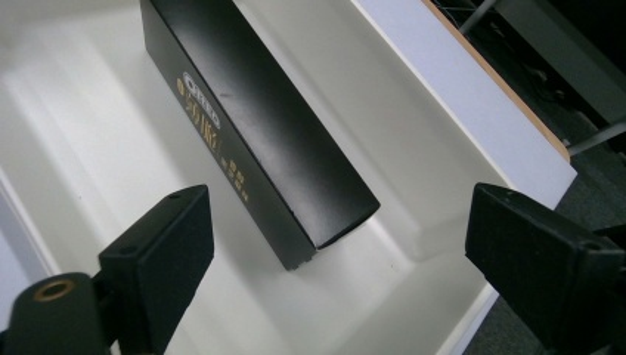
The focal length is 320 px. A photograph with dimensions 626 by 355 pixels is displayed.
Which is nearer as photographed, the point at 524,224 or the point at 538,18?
the point at 524,224

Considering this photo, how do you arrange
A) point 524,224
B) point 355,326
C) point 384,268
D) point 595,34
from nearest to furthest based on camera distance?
point 524,224, point 355,326, point 384,268, point 595,34

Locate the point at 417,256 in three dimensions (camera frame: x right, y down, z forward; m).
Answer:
(0.077, 0.059, 0.237)

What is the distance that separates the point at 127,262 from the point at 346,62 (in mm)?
207

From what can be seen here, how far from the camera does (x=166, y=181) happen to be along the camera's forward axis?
0.198m

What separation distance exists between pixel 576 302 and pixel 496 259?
22 millimetres

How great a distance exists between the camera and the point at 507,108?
376mm

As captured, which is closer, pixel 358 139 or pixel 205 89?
pixel 205 89

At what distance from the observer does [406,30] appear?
36.9cm

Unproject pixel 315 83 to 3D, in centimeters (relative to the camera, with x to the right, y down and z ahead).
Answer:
(0.2, -7.6, 26.2)

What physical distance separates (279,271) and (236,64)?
0.126 m

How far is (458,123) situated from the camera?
19.4 centimetres

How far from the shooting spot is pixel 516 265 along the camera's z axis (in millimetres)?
78

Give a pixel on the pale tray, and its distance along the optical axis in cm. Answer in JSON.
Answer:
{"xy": [67, 148], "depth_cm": 18.4}

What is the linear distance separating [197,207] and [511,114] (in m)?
0.400

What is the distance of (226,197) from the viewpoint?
0.207 metres

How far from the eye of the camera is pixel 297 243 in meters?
0.167

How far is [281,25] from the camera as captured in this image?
26.1cm
